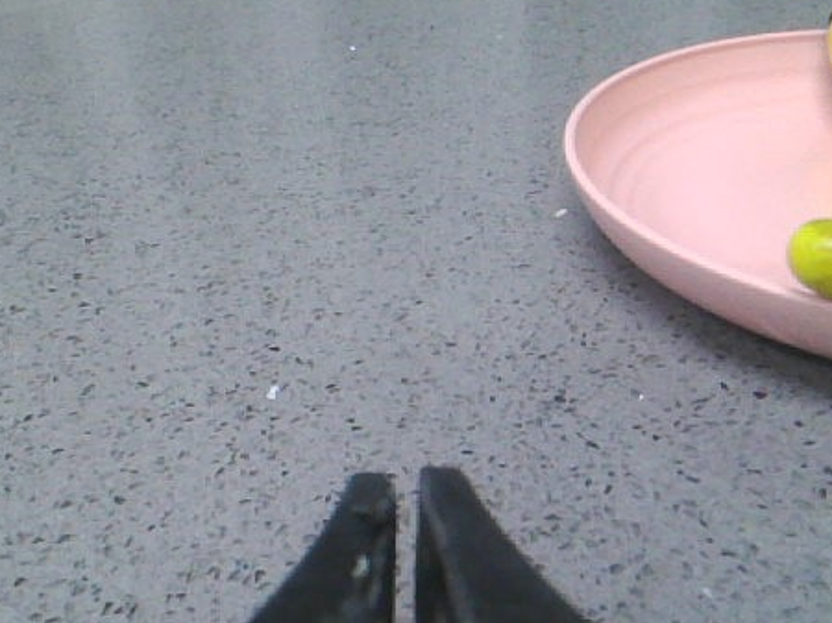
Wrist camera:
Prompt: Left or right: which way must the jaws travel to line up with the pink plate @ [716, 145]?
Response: right

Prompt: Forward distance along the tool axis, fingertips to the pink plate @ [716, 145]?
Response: about 21.9 centimetres

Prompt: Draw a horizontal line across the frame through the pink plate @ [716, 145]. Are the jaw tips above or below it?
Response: below

